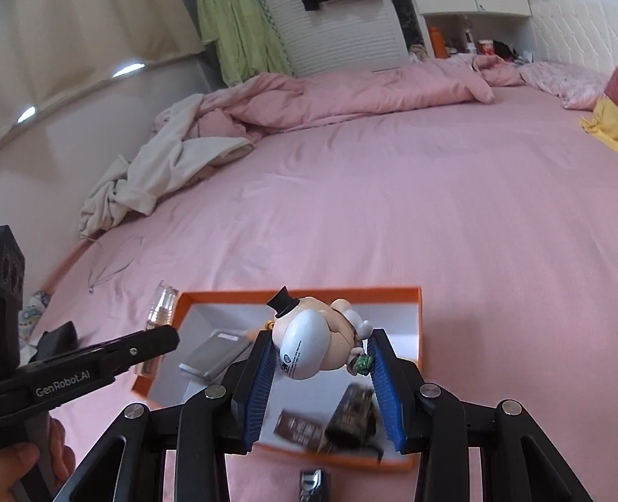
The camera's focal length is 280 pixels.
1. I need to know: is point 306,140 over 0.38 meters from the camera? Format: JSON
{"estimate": true}
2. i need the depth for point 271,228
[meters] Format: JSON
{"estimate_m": 0.457}
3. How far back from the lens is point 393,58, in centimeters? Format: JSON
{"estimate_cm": 113.2}
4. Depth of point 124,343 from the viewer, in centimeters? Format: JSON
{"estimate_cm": 13.4}
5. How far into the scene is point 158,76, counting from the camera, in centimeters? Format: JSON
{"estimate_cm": 109.8}
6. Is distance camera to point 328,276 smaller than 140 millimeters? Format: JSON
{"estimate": false}
